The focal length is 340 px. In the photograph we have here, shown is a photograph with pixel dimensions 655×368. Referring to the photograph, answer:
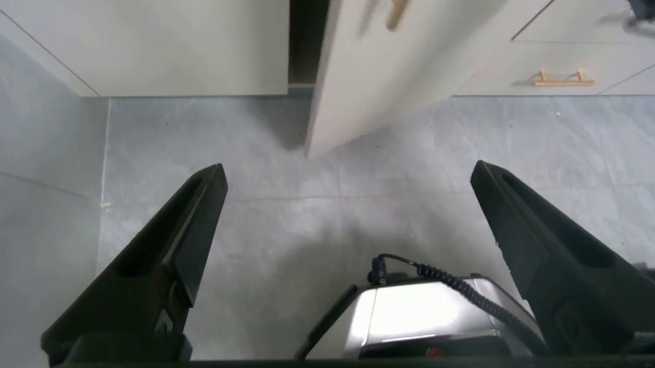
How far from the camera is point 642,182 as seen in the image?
3.188 ft

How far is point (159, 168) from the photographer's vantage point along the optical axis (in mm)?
771

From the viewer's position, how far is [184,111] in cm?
80.6

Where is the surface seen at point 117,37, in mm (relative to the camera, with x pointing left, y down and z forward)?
(321, -229, 513)

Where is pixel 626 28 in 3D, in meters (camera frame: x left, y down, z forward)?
(-0.547, -0.284, 0.597)

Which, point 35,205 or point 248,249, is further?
point 248,249

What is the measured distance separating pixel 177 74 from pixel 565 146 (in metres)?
1.02

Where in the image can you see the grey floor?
[348,174]

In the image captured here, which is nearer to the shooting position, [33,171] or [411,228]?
[33,171]

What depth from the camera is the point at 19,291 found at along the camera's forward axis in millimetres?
520

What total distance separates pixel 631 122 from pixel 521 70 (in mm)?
593

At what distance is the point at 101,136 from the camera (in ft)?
2.44

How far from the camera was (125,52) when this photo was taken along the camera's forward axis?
21.64 inches

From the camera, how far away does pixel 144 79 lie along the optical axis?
2.074ft

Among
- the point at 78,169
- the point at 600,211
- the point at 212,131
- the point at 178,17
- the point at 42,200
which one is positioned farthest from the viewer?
the point at 600,211

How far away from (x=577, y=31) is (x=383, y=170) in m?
0.46

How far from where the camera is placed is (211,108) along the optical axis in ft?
2.68

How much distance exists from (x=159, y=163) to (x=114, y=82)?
201mm
